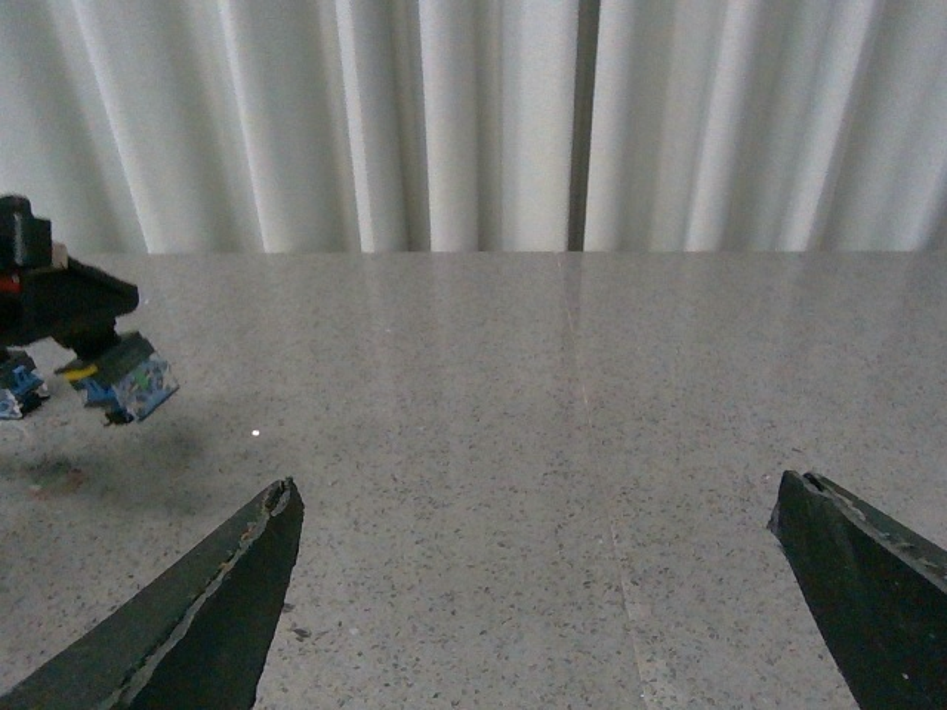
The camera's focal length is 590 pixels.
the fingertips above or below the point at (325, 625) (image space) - above
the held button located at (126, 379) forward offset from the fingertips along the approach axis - 0.18 m
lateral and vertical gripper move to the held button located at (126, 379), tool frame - left 0.19 m, then down 0.09 m
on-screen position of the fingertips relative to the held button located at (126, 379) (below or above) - below
